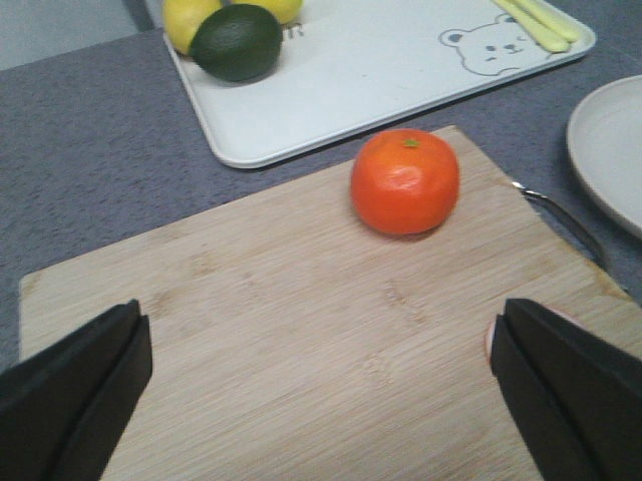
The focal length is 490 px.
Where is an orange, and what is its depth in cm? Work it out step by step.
Location: (404, 182)
Edges: (351, 181), (458, 181)
Size in the image = 458 - 351 = 107 px
Actual size ≈ 6.5 cm
Distance = focal length · actual size / size in the image = 490 · 6.5 / 107 = 29.8 cm
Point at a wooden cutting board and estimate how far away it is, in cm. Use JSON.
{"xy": [319, 340], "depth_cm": 27.7}
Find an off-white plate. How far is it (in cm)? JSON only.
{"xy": [605, 124], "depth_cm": 39.2}
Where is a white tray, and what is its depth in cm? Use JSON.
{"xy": [364, 64], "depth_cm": 48.3}
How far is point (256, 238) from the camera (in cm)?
32.8
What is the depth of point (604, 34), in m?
0.496
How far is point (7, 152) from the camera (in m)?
0.432
